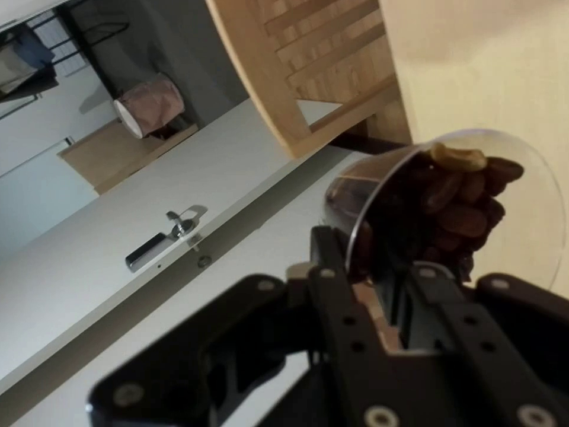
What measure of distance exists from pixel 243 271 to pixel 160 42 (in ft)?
7.327

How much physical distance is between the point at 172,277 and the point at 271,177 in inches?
21.29

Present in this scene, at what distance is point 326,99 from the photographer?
2.107m

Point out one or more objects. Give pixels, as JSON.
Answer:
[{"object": "clear cup", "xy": [363, 184]}]

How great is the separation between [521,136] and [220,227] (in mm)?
1295

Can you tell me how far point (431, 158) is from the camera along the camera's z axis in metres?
0.173

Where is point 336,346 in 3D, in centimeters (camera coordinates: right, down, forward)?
(1.1, 2.7, 8.9)

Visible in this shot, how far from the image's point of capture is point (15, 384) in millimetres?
1421

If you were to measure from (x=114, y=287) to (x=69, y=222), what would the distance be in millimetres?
803

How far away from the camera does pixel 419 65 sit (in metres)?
0.563

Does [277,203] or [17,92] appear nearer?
[277,203]

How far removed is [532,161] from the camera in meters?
0.178

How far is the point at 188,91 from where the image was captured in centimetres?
330.8

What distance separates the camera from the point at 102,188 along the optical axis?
135.93 inches

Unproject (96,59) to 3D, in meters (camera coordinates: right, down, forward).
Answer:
(-1.954, -1.597, 4.482)

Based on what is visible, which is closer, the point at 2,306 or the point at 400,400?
the point at 400,400

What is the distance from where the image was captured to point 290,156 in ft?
2.511

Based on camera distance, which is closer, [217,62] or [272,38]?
[272,38]
